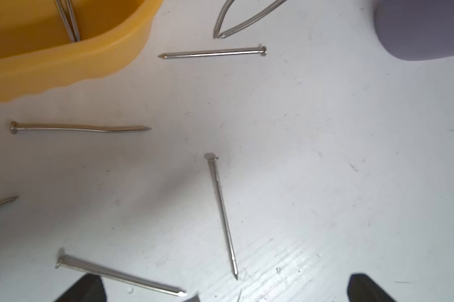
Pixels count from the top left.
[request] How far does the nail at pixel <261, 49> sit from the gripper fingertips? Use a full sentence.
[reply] The Euclidean distance from the gripper fingertips to the nail at pixel <261, 49> is 149 millimetres.
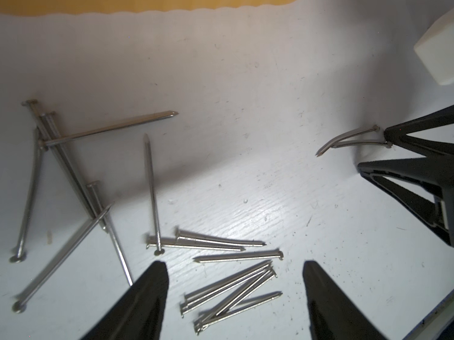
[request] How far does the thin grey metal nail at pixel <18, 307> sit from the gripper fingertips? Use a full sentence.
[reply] The Euclidean distance from the gripper fingertips to the thin grey metal nail at pixel <18, 307> is 132 millimetres.
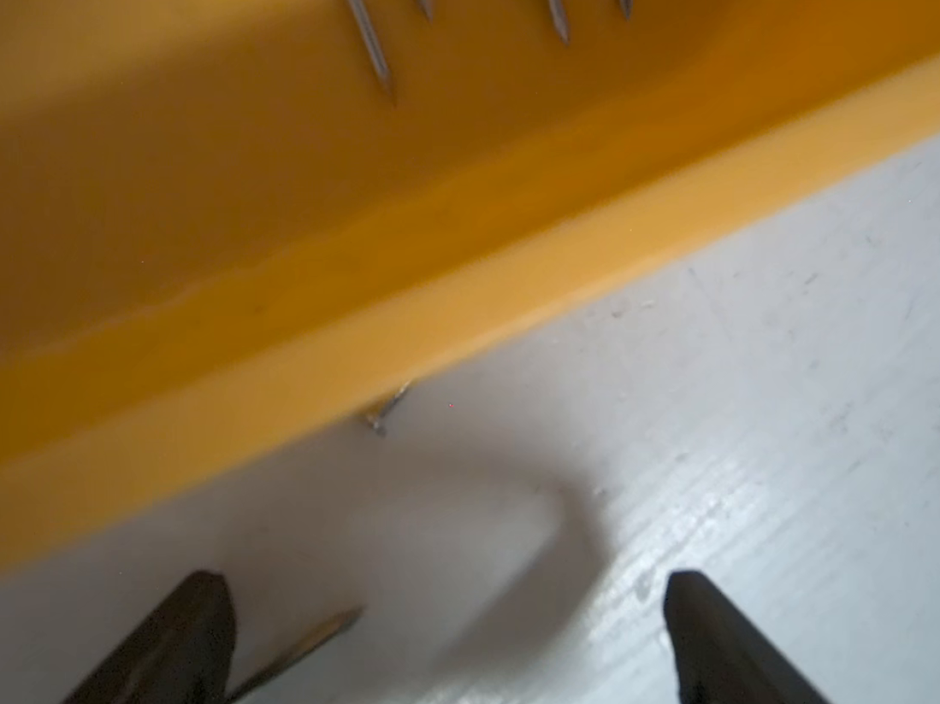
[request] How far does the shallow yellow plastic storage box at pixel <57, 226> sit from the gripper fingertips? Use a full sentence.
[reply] The Euclidean distance from the gripper fingertips to the shallow yellow plastic storage box at pixel <57, 226> is 86 millimetres.
